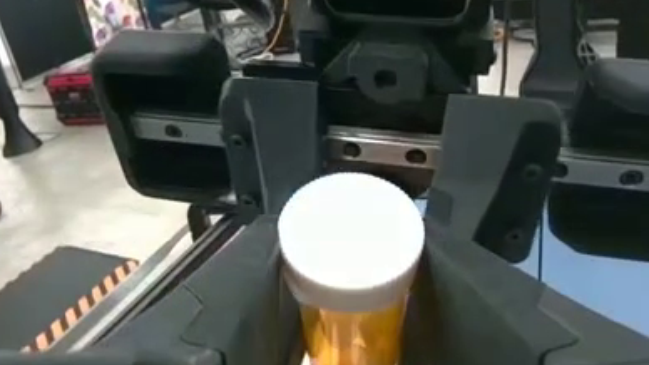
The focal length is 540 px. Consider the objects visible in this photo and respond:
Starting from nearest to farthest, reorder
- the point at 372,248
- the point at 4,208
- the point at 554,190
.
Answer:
the point at 372,248 < the point at 554,190 < the point at 4,208

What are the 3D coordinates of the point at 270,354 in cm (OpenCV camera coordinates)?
(-0.9, 2.9, 9.4)

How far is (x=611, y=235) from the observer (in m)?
0.174

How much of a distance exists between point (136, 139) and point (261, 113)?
0.061 meters

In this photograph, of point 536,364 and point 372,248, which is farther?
point 372,248

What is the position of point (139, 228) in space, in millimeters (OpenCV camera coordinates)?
(-831, 205, 2412)

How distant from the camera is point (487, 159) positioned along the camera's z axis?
0.453 ft

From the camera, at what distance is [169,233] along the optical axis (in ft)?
7.636

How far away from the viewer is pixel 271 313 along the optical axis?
0.092 m

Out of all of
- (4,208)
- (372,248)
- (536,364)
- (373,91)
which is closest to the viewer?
(536,364)

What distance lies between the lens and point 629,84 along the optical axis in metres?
0.140

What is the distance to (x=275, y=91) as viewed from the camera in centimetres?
14.9

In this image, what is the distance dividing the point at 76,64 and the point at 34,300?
2.919m

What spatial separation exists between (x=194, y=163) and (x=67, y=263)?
228.1 cm

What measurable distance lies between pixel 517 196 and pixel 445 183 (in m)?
0.023

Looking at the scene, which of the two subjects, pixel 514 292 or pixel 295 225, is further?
pixel 295 225

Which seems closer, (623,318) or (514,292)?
(514,292)

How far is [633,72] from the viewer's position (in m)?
0.143

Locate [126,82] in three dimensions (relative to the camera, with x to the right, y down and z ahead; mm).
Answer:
(-65, -32, 172)

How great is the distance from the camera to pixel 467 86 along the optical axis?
16.9cm

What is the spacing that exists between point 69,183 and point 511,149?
317.8 centimetres

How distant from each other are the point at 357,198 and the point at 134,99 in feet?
0.358

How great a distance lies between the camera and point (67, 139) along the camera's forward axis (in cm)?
358.9
